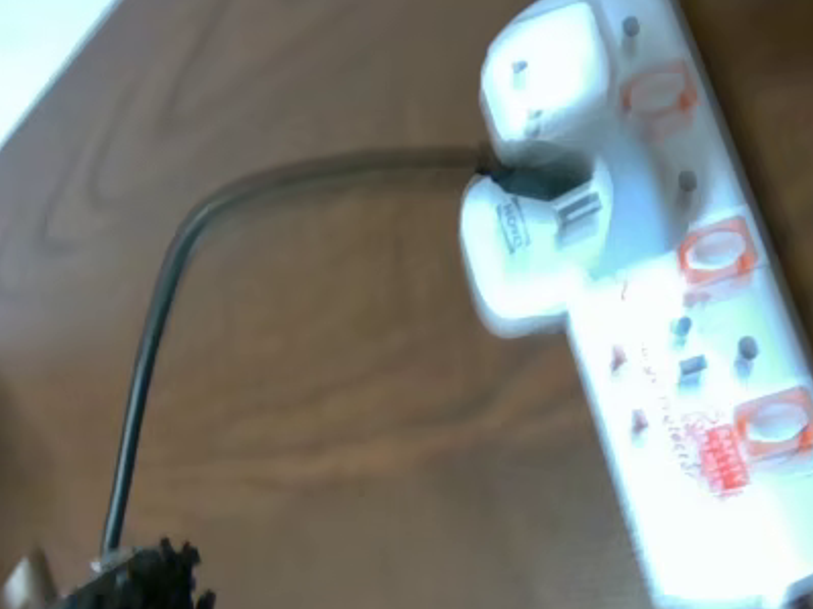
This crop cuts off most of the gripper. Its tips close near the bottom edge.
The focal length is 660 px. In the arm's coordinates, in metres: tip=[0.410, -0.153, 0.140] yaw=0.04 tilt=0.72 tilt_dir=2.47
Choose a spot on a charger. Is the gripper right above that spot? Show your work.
Charger: pixel (359, 168)
Spot straight below the gripper: (726, 462)
Offset right in the picture: about -0.179 m
Offset up in the picture: about 0.121 m
Picture right, in the arm's axes = (cos(yaw), sin(yaw)) = (cos(0.04), sin(0.04)) = (0.999, 0.040)
Picture up, in the arm's axes = (-sin(yaw), cos(yaw)) = (-0.040, 0.999)
Move = offset right * picture right + offset up * picture up = -0.179 * (0.999, 0.040) + 0.121 * (-0.040, 0.999) = (-0.184, 0.114) m
Target = tip + move = (0.410, -0.153) + (-0.184, 0.114) = (0.226, -0.039) m
Distance to move = sqrt((-0.184)^2 + 0.114^2) = 0.216 m
Lined up (within 0.02 m)? 0.216 >= 0.02, so no
